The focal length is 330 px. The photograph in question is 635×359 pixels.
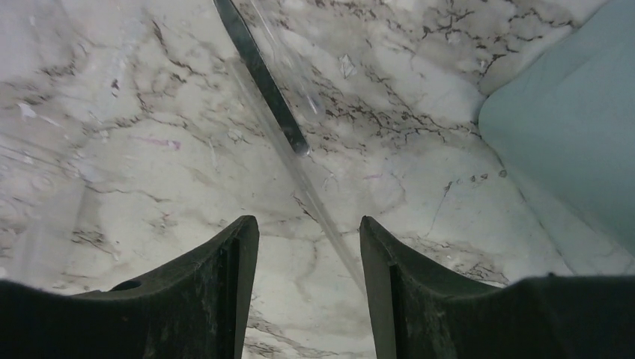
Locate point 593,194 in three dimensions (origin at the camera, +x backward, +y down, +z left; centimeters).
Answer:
(-9.4, 0.4, -8.0)

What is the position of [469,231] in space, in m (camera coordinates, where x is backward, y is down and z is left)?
(-0.222, 0.035, -0.103)

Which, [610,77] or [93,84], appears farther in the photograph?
[93,84]

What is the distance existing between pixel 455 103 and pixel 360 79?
5.6 cm

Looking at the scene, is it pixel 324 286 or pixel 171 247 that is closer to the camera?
pixel 171 247

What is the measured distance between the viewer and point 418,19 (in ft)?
0.518

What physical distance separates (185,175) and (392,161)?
11.9cm

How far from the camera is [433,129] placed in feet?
0.607

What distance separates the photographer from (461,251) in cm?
23.0

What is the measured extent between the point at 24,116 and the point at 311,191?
0.499 feet

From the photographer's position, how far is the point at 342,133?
0.181m

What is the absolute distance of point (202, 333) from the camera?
78 mm

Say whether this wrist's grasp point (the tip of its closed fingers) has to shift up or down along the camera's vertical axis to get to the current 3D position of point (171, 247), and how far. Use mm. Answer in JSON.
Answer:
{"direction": "down", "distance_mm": 23}

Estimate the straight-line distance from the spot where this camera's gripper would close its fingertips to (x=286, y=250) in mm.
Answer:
72

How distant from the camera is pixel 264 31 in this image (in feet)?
0.503

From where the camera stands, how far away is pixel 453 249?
0.228 m

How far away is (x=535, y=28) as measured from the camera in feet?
0.542

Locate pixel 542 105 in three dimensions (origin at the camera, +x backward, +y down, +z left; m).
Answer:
(-0.132, -0.031, -0.092)

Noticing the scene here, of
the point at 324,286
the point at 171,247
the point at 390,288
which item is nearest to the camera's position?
the point at 390,288

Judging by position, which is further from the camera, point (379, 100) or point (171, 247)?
point (171, 247)

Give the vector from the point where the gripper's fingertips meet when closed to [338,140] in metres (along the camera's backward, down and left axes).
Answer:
(-0.033, -0.042, -0.016)

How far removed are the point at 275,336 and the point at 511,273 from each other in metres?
0.188

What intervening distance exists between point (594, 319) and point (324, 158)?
0.160 m

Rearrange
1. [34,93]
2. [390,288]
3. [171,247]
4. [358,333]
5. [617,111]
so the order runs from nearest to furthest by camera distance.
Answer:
1. [390,288]
2. [617,111]
3. [34,93]
4. [171,247]
5. [358,333]

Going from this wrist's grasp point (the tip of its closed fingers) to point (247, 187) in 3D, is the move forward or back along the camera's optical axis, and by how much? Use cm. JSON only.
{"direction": "forward", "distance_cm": 4.1}

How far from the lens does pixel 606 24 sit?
14.7cm

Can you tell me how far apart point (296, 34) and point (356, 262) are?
0.489 ft
